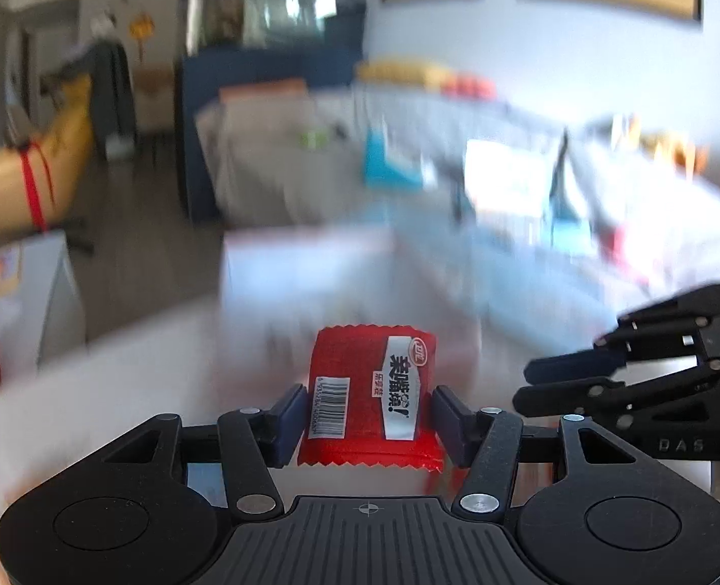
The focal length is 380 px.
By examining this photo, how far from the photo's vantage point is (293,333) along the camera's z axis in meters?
0.363

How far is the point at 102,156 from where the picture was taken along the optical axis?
299.6cm

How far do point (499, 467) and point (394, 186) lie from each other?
102.1 centimetres

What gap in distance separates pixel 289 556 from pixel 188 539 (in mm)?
17

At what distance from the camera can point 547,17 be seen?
3.221 ft

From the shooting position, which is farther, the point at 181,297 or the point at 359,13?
the point at 359,13

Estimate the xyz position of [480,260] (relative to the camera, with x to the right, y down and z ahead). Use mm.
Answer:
(231, -63, 705)

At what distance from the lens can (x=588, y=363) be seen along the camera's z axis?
22.7 centimetres

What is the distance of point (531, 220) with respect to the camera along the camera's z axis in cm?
86.3

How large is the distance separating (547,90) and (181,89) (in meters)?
1.566

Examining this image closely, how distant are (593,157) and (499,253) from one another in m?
0.468

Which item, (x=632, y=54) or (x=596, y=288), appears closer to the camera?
(x=596, y=288)

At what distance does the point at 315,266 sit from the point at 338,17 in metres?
2.031

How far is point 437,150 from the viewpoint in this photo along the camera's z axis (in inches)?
51.49

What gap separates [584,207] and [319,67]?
4.668 feet

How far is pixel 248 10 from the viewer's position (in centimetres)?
153.2

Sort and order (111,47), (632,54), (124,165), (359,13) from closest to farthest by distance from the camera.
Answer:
(632,54), (111,47), (359,13), (124,165)

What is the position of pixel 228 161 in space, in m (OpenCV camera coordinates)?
(-0.534, -0.533, 1.418)

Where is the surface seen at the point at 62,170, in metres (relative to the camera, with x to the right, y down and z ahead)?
(-1.261, -0.525, 1.175)

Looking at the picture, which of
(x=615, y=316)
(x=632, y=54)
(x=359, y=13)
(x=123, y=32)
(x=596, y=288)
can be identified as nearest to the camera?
(x=615, y=316)

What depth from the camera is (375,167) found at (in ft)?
3.305

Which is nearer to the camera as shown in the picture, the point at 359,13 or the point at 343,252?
the point at 343,252

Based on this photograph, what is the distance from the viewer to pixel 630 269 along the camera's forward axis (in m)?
0.726
